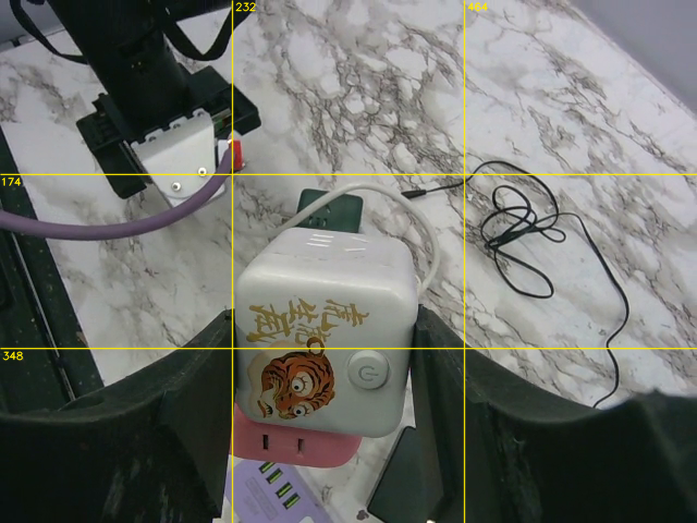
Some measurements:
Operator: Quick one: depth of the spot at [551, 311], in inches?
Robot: Roughly 16.3 inches
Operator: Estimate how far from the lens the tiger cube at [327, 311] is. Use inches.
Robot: Roughly 5.1 inches
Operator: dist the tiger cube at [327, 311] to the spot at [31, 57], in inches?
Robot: Roughly 24.0 inches
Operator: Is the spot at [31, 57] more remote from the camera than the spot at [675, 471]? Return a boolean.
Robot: True
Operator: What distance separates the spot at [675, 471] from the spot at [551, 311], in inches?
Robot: Roughly 16.5 inches
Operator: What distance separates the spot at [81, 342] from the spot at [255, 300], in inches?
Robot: Roughly 13.9 inches
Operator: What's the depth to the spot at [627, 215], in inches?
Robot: Roughly 18.0 inches
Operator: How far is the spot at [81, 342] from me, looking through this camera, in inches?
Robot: Roughly 15.5 inches
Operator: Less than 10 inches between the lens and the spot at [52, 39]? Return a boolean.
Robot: False
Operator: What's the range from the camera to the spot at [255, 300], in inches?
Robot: Roughly 5.1 inches
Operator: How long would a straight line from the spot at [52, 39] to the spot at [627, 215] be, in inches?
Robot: Roughly 28.1 inches
